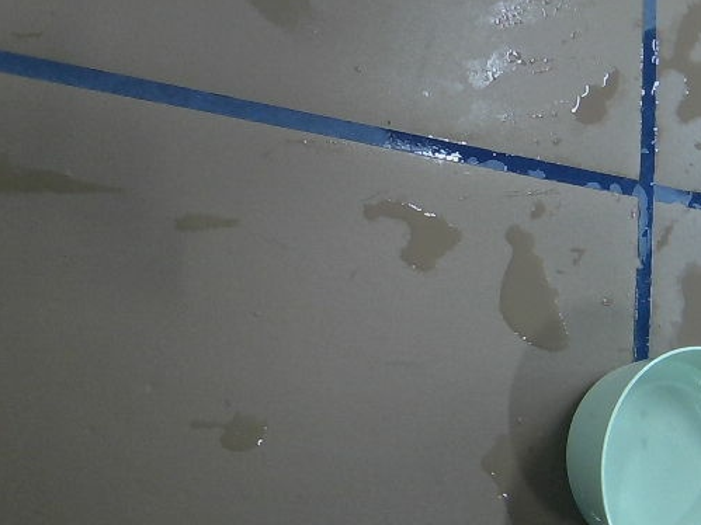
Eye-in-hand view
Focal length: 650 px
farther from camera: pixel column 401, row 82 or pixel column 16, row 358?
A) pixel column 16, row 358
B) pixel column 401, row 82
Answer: B) pixel column 401, row 82
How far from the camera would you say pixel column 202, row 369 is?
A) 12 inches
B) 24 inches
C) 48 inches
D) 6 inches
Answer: A) 12 inches
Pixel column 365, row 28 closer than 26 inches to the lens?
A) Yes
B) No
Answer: A) Yes
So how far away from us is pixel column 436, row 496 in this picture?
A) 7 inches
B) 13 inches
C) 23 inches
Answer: B) 13 inches
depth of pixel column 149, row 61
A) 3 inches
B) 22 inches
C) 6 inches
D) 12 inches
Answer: D) 12 inches
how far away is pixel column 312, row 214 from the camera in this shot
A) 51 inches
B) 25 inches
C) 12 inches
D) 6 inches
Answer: C) 12 inches
